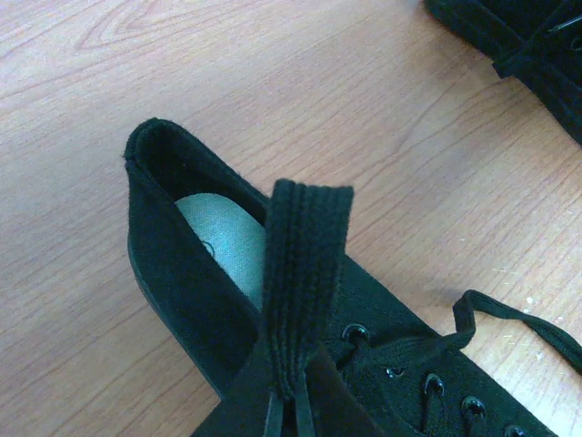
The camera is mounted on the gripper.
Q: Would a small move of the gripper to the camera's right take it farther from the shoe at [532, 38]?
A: no
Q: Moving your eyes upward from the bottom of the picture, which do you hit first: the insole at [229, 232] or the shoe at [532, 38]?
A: the insole
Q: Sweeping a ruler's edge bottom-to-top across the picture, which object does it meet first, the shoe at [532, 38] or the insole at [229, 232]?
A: the insole
